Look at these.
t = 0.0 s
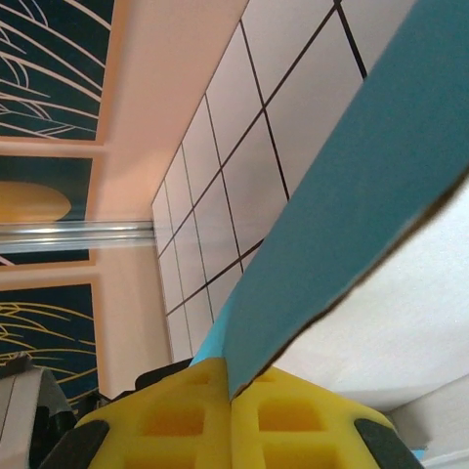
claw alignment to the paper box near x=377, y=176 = right by 0.02 m; up by 0.06 m
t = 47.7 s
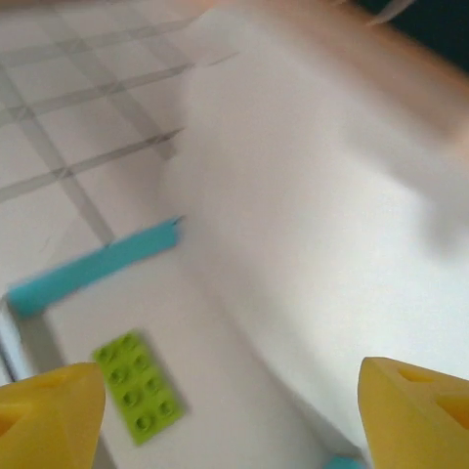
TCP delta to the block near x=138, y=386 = left by 0.05 m; down by 0.12 m; forward by 0.10 m
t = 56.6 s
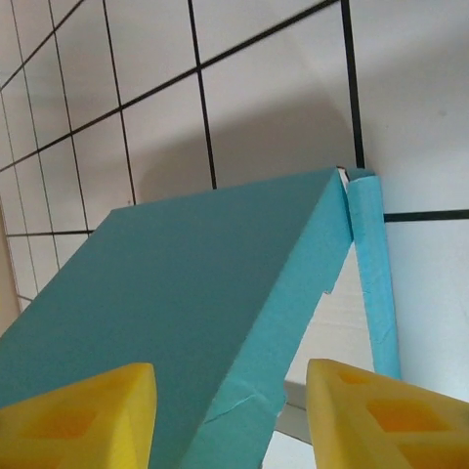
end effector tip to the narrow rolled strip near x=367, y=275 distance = 0.09 m
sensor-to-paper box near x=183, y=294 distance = 0.16 m
